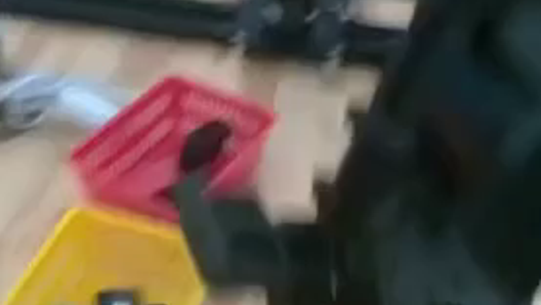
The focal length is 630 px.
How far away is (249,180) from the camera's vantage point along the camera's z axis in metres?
0.57

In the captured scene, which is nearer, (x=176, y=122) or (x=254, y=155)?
(x=254, y=155)

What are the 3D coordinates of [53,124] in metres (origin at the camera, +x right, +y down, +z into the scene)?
(-0.207, -0.026, 0.602)

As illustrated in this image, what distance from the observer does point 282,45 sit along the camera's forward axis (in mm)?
728

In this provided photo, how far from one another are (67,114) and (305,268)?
15.20 inches

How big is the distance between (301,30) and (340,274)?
495 millimetres

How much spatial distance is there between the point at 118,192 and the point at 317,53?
33.2 centimetres

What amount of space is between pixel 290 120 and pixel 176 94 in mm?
124

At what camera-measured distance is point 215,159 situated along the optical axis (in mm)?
559

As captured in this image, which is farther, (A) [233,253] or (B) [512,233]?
(A) [233,253]

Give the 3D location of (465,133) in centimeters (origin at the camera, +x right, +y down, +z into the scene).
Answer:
(6.1, -0.5, 20.2)

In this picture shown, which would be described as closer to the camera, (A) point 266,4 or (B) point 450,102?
(B) point 450,102

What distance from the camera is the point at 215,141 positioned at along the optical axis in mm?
552

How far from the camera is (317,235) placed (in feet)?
0.93

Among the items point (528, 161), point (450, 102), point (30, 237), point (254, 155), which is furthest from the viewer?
point (254, 155)

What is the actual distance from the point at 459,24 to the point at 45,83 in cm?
44.6

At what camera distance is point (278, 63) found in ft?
2.39

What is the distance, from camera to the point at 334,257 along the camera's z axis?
0.28 metres

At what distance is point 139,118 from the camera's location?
0.55 metres

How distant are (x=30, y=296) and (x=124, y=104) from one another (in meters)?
0.24

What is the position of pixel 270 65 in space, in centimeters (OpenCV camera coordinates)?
(-0.1, -9.5, 72.3)

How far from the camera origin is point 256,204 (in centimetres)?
29.1

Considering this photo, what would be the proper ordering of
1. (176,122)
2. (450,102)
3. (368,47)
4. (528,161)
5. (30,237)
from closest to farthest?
(528,161), (450,102), (30,237), (176,122), (368,47)
